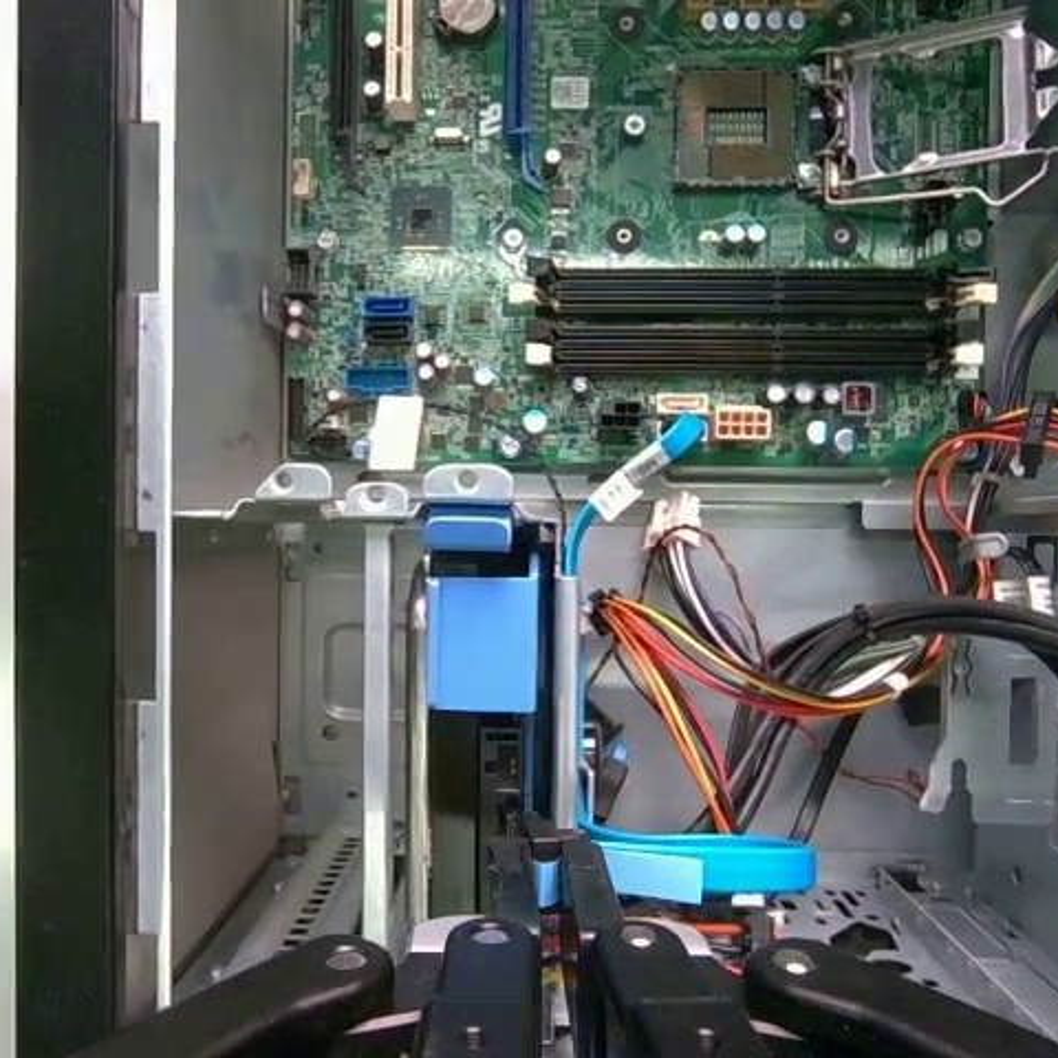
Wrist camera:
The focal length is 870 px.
The empty CPU socket at <750, 98> has a width of 1.6in.
Of the disk at <486, 627> and the empty CPU socket at <750, 98>, the one farther from the camera is the empty CPU socket.
